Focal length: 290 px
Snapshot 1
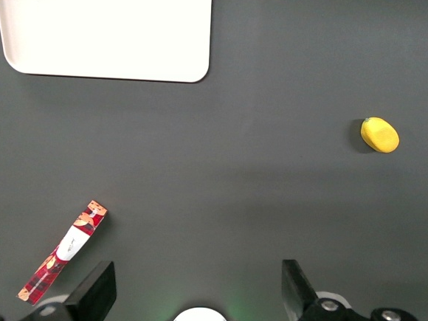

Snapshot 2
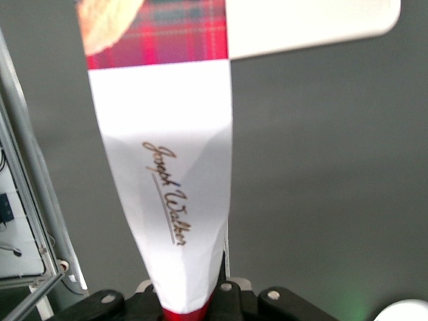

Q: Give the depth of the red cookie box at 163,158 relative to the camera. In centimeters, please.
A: roughly 7.4cm
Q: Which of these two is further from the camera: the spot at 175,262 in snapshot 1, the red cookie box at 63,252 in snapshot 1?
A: the spot at 175,262 in snapshot 1
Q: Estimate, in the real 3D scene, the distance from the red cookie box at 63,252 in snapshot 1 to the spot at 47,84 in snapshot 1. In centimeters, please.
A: roughly 33.4cm
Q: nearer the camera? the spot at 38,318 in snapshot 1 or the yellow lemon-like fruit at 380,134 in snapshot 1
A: the spot at 38,318 in snapshot 1
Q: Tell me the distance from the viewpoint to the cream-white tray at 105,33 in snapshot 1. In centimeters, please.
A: roughly 54.7cm
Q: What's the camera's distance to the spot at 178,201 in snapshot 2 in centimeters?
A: roughly 7.7cm
